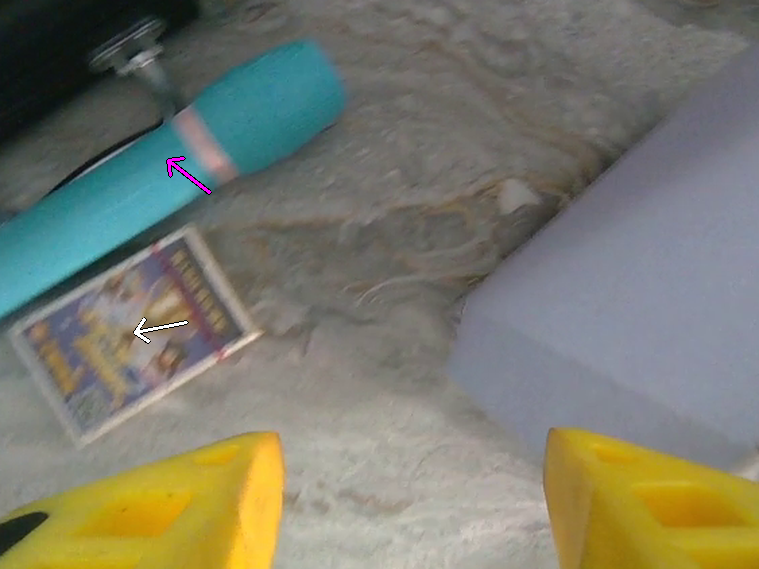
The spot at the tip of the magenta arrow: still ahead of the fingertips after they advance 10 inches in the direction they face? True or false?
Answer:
False.
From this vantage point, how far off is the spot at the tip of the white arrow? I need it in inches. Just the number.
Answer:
9.1
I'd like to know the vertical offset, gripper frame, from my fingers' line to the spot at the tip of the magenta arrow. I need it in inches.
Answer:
0.5 up
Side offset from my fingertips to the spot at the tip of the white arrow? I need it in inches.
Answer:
4.8 to the left
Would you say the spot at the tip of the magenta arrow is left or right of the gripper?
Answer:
left
